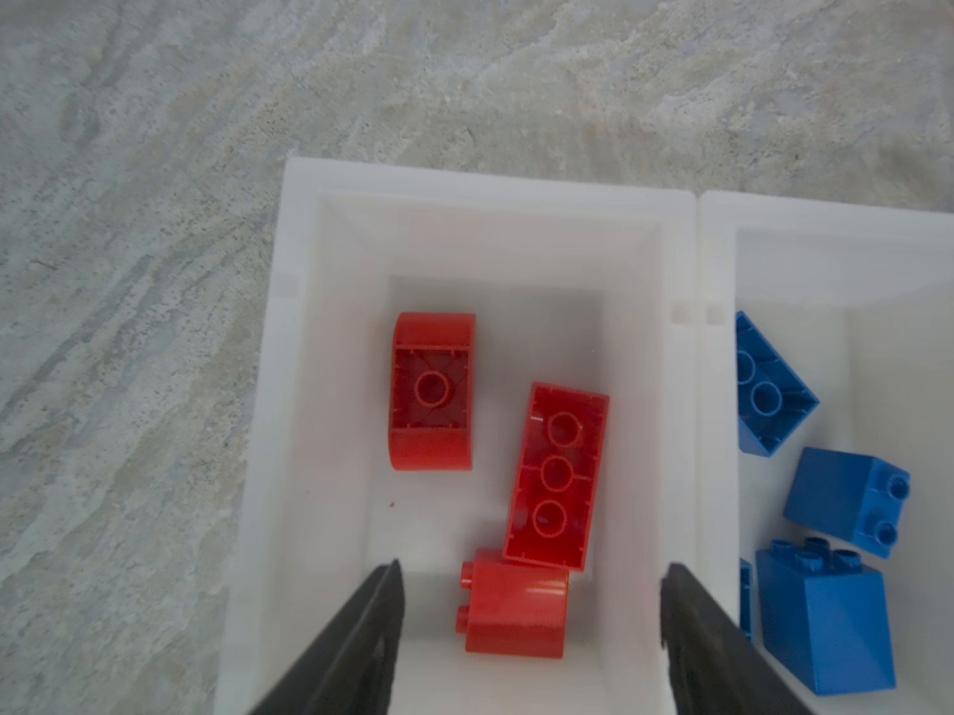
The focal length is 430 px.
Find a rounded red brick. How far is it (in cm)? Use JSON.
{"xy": [516, 605], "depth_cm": 17.0}
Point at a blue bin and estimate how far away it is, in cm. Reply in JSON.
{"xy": [890, 217], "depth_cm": 13.2}
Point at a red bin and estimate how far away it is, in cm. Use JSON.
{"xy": [492, 180], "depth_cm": 12.6}
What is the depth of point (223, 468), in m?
0.186
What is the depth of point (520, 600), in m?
0.170
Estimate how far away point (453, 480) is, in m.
0.189
